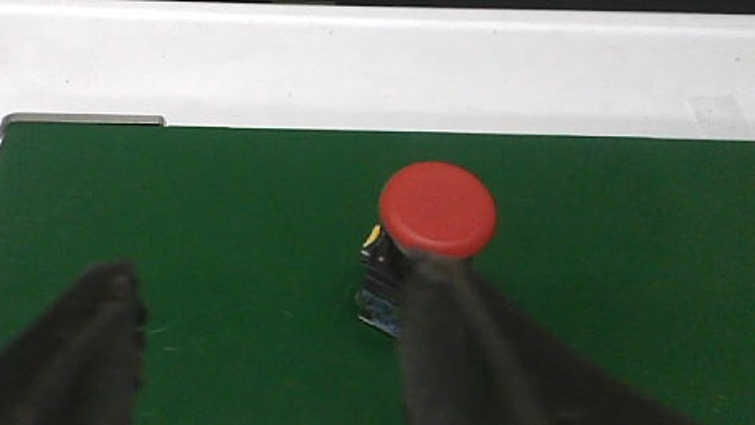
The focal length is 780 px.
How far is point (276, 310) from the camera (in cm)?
32.0
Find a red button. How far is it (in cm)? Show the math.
Position in the image: (436, 206)
Endpoints: (380, 198), (496, 217)
Apparent span = sqrt((496 - 380)^2 + (217 - 198)^2) = 118 px
Physical span: about 3.9 cm
Distance = focal length * physical span / apparent span = 780 * 3.9 / 118 = 25.8 cm
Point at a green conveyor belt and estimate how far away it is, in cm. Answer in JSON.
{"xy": [637, 244], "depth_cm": 34.1}
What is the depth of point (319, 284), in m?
0.327
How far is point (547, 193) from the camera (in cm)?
35.8
